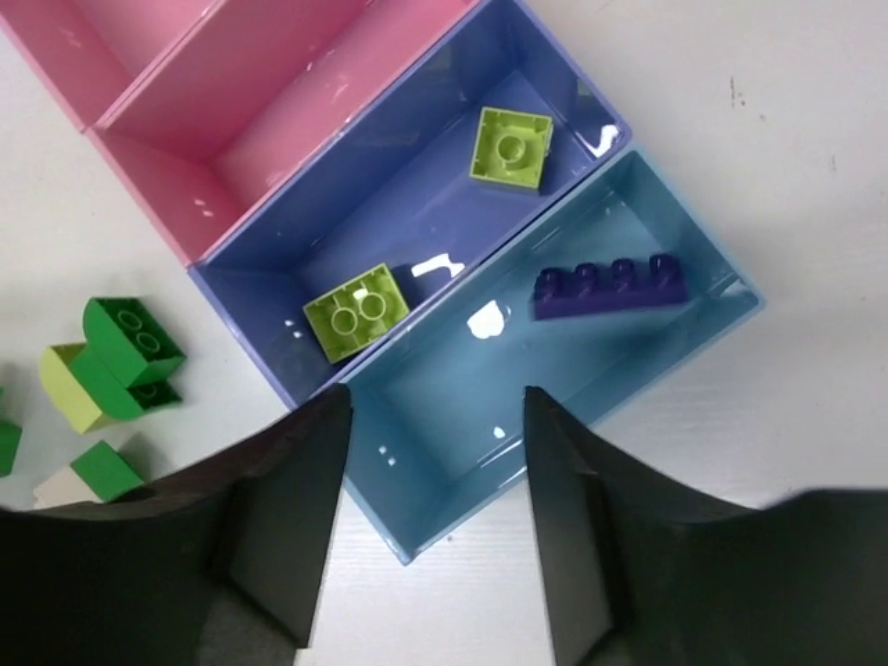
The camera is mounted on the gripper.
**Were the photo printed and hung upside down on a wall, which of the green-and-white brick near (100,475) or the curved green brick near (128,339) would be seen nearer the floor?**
The curved green brick

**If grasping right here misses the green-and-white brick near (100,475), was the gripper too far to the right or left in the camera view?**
Right

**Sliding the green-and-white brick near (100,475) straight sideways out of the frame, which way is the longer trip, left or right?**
Right

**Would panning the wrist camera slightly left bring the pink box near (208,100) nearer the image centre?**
Yes

